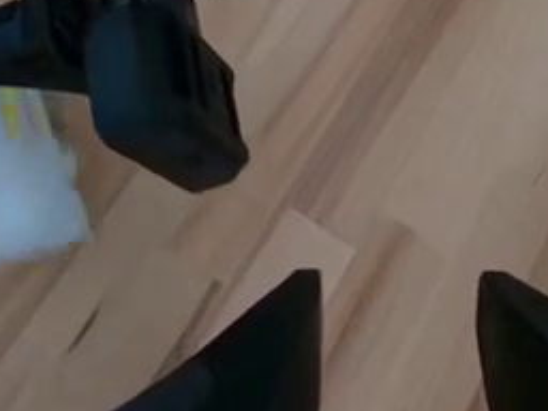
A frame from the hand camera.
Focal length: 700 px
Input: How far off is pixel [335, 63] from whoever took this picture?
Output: Depth: 38.1cm.
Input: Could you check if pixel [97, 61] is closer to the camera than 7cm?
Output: No.
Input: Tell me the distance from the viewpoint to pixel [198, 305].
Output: Roughly 34.1cm from the viewpoint.
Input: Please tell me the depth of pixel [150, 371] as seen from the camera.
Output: The depth is 33.1cm.
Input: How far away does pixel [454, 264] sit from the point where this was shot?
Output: I'd estimate 37.3cm.
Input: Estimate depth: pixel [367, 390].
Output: It's 35.0cm away.
